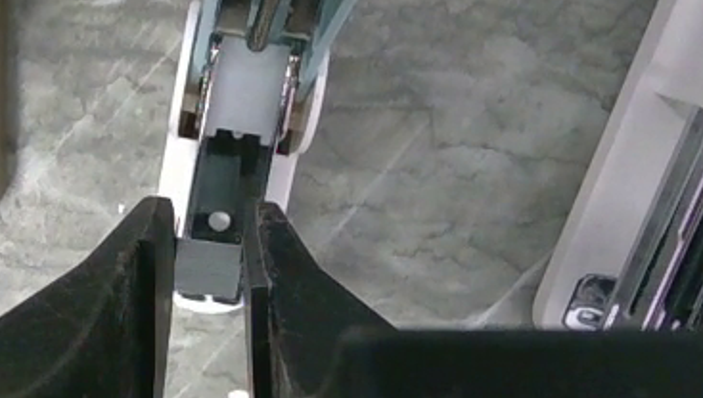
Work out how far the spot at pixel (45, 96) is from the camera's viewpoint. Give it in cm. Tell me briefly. About 16.9 cm.
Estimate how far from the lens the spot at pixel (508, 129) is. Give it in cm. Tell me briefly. Close to 18.7 cm.
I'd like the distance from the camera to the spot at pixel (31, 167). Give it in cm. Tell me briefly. Approximately 17.3 cm.
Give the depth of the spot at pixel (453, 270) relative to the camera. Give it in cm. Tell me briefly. Approximately 19.5 cm.
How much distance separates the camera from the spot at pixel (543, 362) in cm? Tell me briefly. Somewhere near 3.6 cm.
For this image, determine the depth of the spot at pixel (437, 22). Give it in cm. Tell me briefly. 17.7 cm, roughly.
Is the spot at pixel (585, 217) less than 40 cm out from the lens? yes
